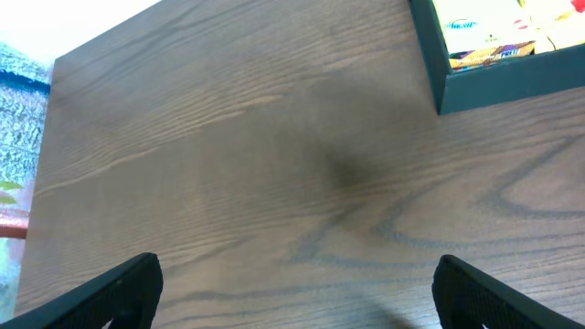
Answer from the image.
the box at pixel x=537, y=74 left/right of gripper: right
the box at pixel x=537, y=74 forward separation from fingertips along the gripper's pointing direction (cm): 21.8
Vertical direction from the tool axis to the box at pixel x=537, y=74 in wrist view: up
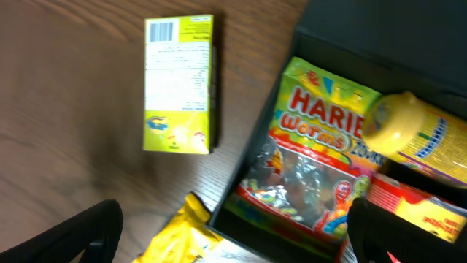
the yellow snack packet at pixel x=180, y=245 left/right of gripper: left
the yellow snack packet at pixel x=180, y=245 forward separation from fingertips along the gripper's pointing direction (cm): 11.5
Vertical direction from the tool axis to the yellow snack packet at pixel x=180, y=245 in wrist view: down
